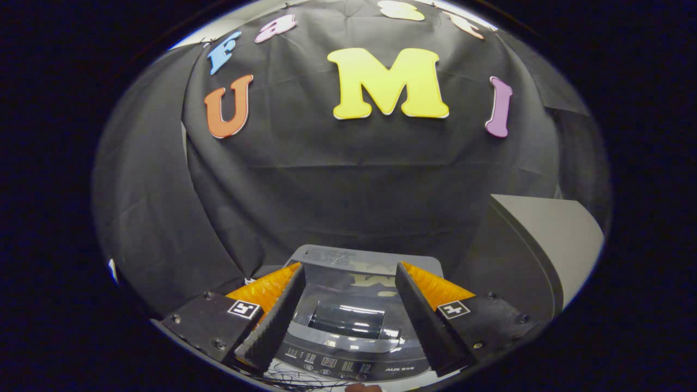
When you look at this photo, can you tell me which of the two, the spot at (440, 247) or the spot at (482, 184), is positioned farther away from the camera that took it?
The spot at (440, 247), I'd say.
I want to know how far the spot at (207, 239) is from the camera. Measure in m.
I'd estimate 0.704m.
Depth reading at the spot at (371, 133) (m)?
The depth is 0.510m.
